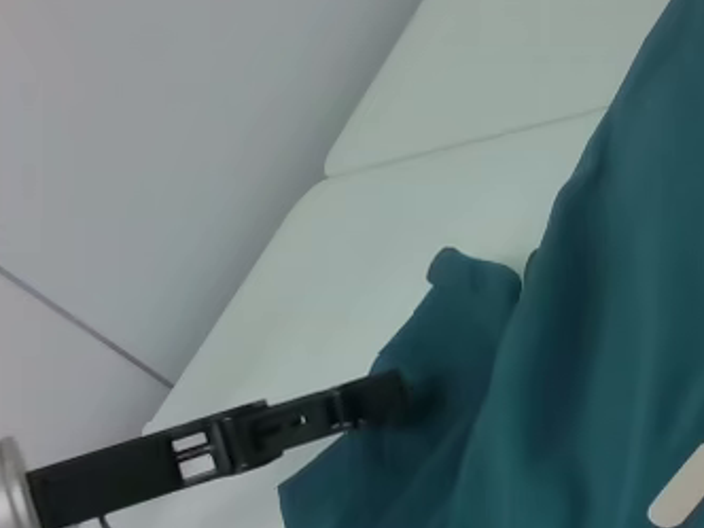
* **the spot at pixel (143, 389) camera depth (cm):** 93.3
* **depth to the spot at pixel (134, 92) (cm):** 91.9
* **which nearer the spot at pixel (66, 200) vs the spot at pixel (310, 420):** spot at pixel (310, 420)
